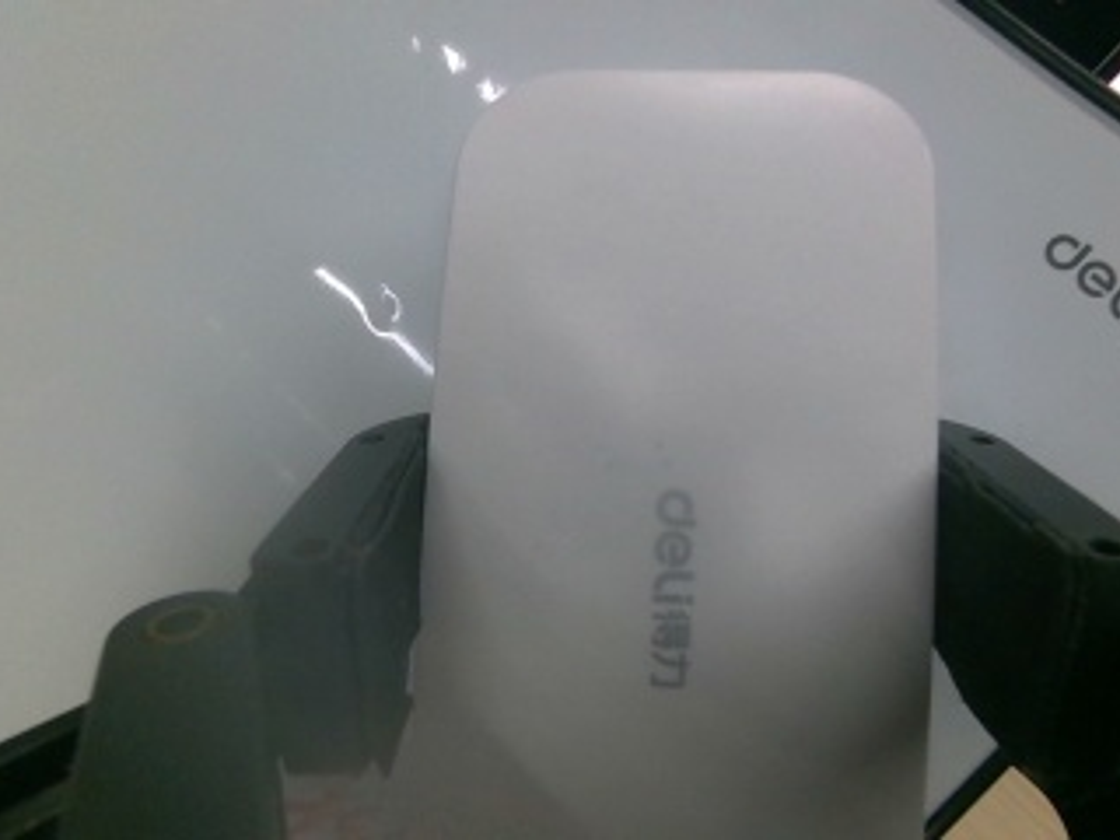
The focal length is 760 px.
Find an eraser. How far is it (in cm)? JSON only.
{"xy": [687, 456], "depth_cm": 8.4}
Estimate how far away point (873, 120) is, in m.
0.088
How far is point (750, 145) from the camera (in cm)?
8.9
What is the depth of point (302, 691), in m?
0.071
